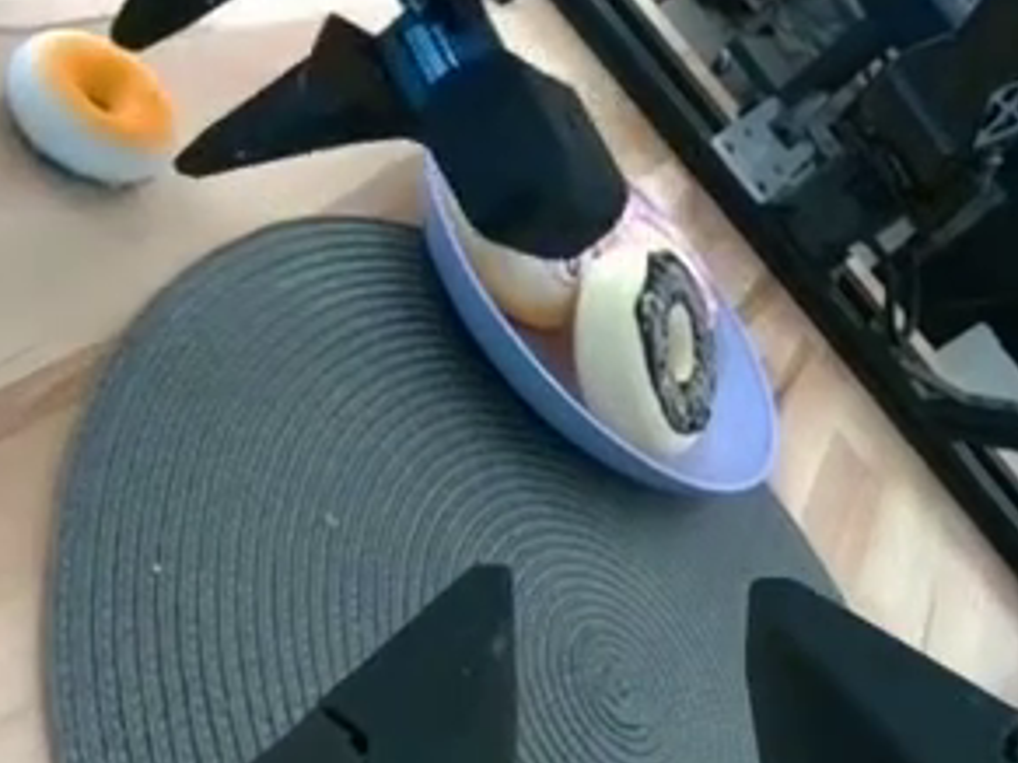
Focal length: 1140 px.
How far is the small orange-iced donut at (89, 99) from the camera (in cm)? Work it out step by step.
True size: about 4.4 cm
Edges: (12, 108), (169, 108)
Size in pixels = 169 - 12 = 157 px
Depth = focal length * true size / size in pixels = 1140 * 4.4 / 157 = 31.9 cm
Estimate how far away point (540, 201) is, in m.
0.291
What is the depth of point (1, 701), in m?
0.232
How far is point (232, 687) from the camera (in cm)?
27.3
